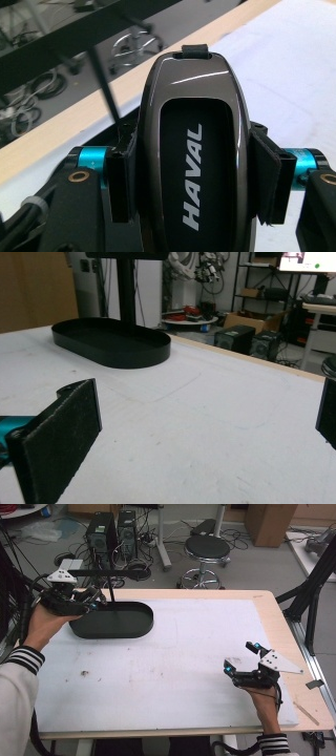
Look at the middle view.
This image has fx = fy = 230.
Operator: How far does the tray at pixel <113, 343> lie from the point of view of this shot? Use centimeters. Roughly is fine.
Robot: 51cm, roughly.
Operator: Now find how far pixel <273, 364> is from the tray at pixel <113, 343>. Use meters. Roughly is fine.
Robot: roughly 0.35m
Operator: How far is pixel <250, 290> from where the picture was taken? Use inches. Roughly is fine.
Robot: Close to 117in.
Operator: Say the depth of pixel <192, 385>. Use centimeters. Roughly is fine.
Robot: 35cm.
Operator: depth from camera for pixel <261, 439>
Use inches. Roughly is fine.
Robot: Pixel <261, 439> sits about 9in away.
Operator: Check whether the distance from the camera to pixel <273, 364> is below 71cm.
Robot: Yes.
